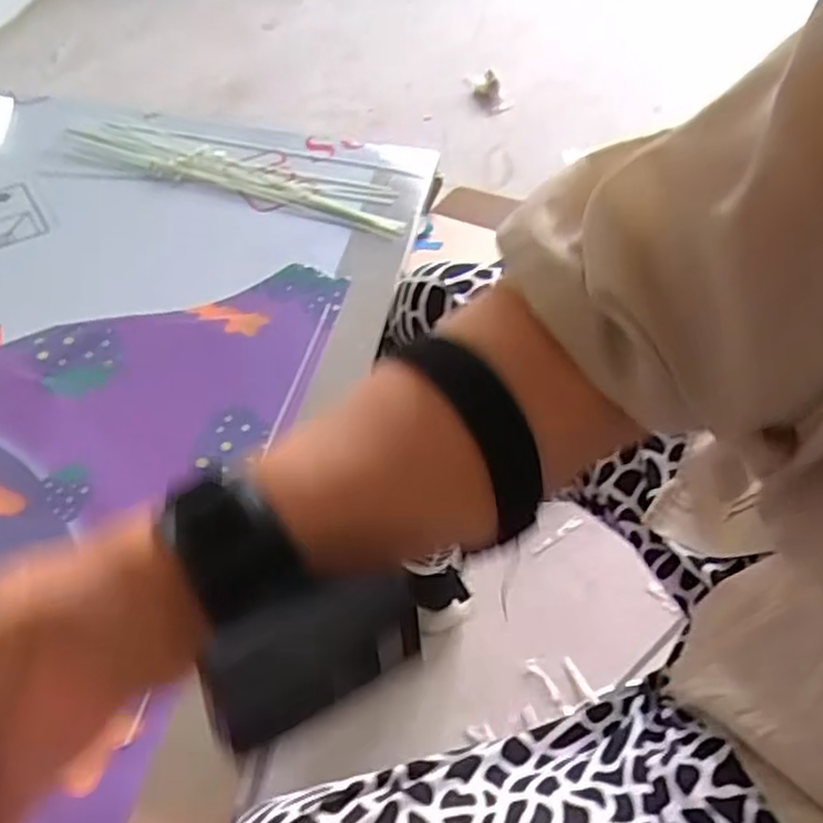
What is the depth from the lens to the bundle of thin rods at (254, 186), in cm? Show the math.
Edge pixels: (67, 136), (399, 221)
Real size across the view ≈ 35.0 cm
Size in the image = √((399 − 67)² + (221 − 136)²) = 343 px
Focal length ≈ 740 px
Distance from the camera = focal length × real size / size in the image = 740 × 35.0 / 343 = 75.5 cm
